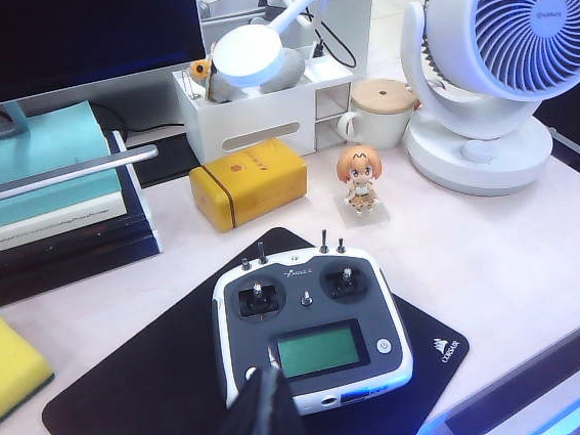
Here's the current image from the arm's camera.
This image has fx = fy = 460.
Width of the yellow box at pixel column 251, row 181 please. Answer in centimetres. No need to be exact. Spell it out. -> nine centimetres
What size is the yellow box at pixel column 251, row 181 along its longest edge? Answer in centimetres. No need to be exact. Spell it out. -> fifteen centimetres
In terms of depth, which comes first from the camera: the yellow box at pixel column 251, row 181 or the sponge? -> the sponge
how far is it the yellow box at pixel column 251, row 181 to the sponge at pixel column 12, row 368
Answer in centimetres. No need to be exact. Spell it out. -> thirty-one centimetres
